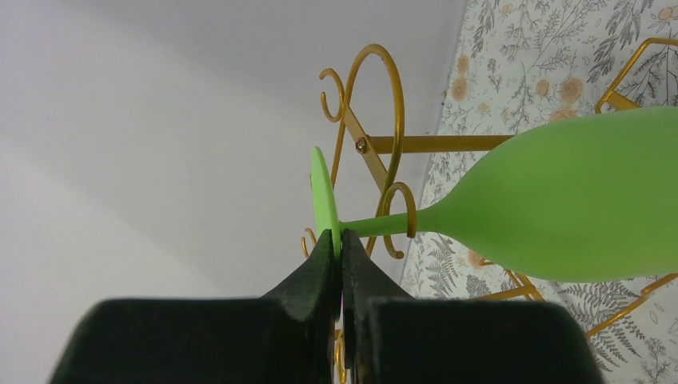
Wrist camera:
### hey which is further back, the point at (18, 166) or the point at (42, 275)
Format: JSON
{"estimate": "point at (42, 275)"}

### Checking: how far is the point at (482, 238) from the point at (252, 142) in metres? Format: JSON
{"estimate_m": 0.477}

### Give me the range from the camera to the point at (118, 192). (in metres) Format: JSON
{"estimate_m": 0.537}

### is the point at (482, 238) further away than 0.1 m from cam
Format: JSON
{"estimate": true}

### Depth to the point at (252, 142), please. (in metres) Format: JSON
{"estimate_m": 0.567}

